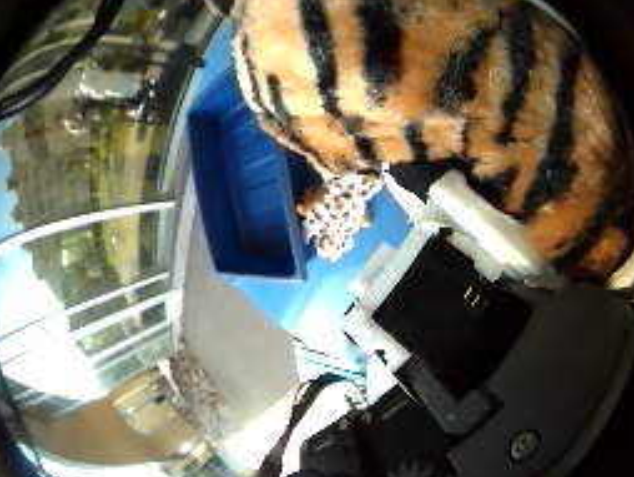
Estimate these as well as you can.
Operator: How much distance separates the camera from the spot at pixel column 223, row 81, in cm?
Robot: Depth: 27 centimetres.
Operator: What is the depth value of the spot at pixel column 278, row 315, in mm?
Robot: 461 millimetres, roughly.
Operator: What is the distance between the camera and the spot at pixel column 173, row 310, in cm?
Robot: Looks like 242 centimetres.
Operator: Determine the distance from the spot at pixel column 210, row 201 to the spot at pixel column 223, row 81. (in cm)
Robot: I get 25 centimetres.
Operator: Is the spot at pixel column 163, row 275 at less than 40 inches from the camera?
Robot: No.
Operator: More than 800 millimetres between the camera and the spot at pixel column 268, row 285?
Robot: No.
